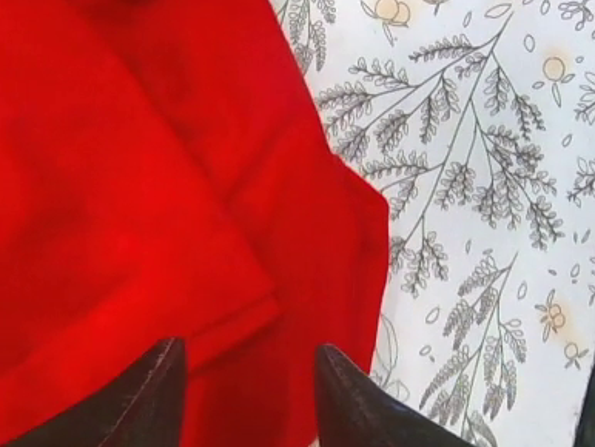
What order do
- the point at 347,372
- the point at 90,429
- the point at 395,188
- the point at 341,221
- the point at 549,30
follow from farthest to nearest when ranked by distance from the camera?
the point at 549,30 > the point at 395,188 > the point at 341,221 > the point at 347,372 > the point at 90,429

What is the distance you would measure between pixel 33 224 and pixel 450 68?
16.0 cm

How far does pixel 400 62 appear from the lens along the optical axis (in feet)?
0.760

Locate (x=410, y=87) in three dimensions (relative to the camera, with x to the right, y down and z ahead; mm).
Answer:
(41, -50, 231)

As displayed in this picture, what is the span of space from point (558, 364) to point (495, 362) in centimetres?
2.6

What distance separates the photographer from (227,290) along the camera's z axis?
0.542 ft

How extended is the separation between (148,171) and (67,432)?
0.092m

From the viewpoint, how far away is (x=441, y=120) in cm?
23.3

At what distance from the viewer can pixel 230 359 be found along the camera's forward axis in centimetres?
17.4

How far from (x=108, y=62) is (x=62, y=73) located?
1.3 centimetres

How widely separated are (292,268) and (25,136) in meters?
0.082

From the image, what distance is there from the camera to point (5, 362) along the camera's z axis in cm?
15.5

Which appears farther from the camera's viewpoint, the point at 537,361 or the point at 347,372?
the point at 537,361

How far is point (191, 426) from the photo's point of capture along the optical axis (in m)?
0.172

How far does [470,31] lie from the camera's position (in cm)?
23.9

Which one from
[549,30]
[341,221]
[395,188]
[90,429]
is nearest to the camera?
[90,429]

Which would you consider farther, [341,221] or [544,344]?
[544,344]

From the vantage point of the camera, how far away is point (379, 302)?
20.6cm

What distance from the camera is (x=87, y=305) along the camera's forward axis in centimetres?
16.1

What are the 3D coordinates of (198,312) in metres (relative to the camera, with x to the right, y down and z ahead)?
(-0.027, 0.024, 0.163)

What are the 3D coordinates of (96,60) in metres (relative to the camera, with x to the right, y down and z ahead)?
(-0.054, -0.044, 0.164)

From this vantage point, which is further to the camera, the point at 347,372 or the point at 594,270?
the point at 594,270

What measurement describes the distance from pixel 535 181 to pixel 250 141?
0.392ft
